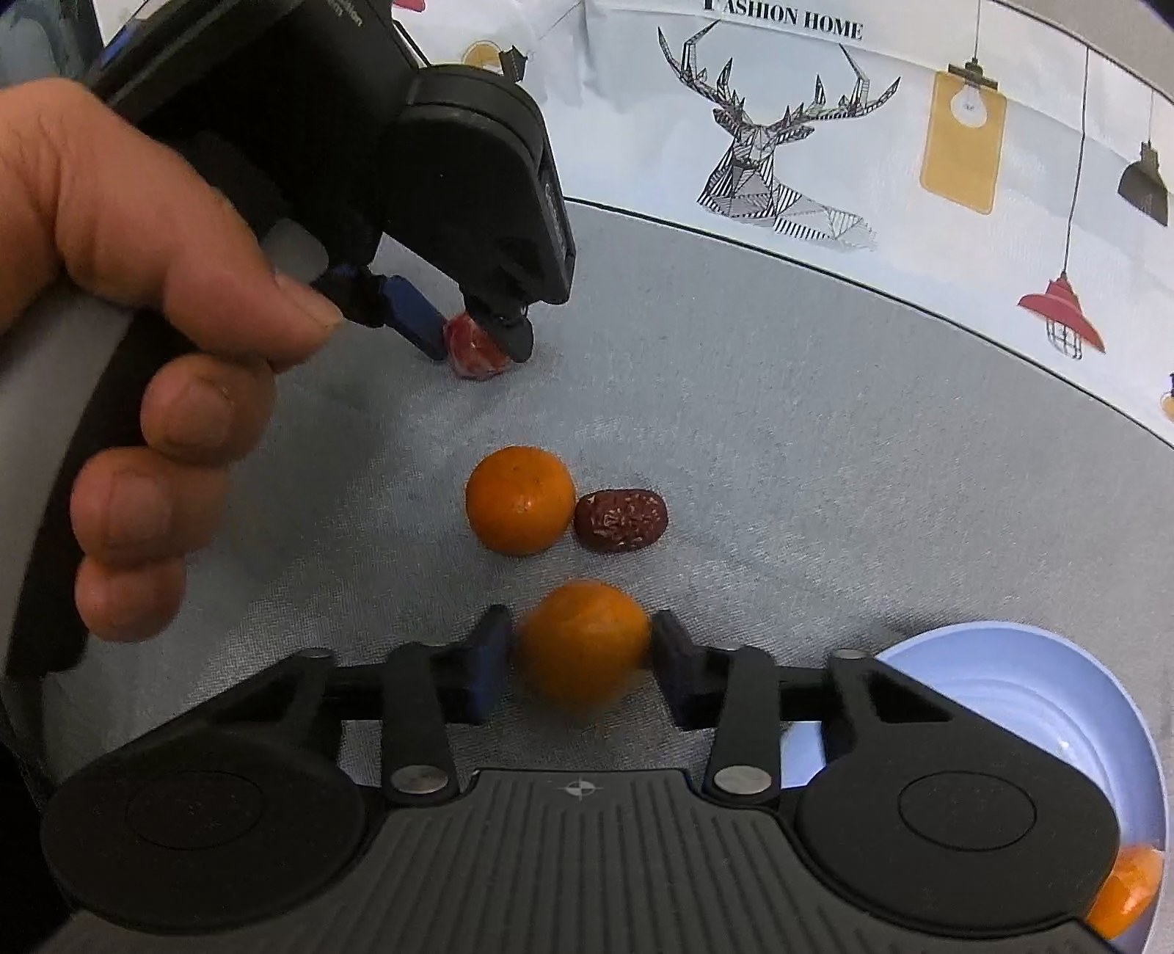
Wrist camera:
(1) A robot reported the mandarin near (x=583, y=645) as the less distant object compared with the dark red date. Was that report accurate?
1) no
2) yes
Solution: 2)
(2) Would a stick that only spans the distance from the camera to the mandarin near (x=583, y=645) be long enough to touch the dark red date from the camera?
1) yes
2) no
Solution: 2)
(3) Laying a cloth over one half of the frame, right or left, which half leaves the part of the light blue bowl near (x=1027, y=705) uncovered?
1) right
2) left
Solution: 2)
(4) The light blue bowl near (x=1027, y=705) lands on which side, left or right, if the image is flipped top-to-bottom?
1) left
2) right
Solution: 2)
